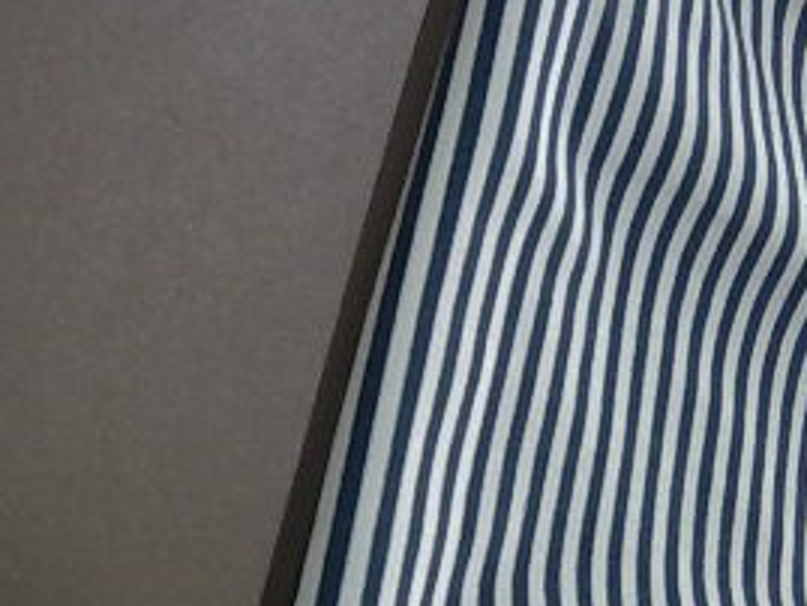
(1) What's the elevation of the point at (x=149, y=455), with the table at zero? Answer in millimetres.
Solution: 0
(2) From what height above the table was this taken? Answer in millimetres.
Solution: 168
